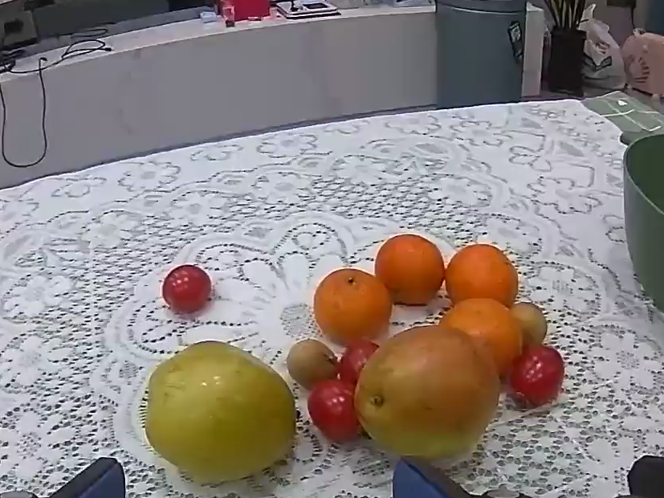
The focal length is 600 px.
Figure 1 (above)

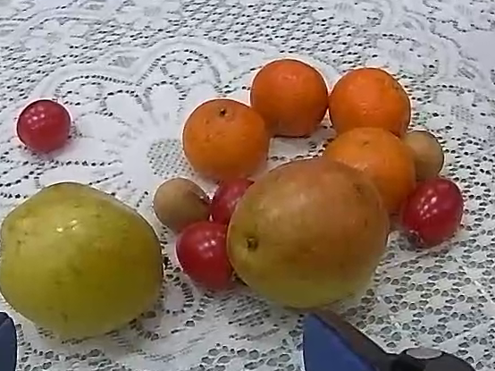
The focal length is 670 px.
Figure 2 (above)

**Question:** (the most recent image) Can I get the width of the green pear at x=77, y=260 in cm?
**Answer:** 6.7

